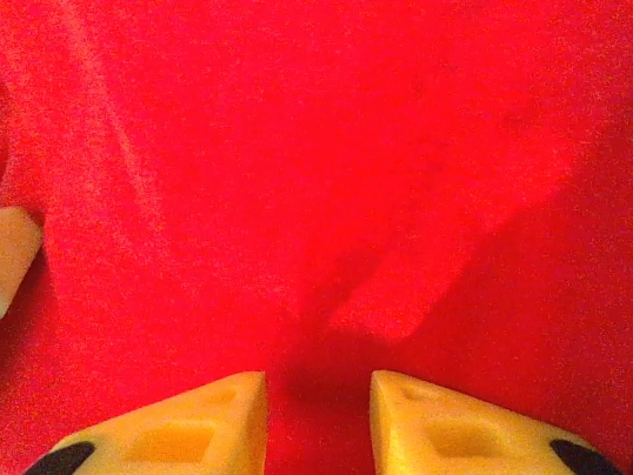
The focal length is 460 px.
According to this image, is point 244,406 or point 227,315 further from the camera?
point 227,315

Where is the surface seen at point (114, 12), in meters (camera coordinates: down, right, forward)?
(-0.065, -0.058, 0.130)

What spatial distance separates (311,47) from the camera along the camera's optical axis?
10.2cm

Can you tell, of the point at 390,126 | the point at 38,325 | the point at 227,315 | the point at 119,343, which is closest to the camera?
the point at 390,126

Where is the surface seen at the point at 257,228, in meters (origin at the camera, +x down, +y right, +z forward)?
(-0.002, -0.015, 0.115)

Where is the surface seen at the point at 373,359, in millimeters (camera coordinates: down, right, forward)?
(26, 12, 100)

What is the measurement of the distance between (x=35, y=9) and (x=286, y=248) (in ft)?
0.41

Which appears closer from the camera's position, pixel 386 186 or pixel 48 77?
pixel 386 186

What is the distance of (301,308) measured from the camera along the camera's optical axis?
109 millimetres

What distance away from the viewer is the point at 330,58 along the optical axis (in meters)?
0.10

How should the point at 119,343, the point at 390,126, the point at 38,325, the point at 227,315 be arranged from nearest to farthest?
1. the point at 390,126
2. the point at 227,315
3. the point at 119,343
4. the point at 38,325

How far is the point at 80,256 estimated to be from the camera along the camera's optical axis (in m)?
0.15

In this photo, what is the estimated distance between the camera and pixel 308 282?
0.354ft

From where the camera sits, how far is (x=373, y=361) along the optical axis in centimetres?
10.0

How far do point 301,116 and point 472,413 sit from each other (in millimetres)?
71

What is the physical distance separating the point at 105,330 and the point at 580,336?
0.14m

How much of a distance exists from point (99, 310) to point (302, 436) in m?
0.08

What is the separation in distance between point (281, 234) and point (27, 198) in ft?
0.40

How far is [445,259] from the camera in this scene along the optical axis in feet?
0.30

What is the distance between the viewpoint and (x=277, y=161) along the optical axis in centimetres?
11.1

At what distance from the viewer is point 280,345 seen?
0.11 meters

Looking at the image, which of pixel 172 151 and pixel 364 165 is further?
pixel 172 151
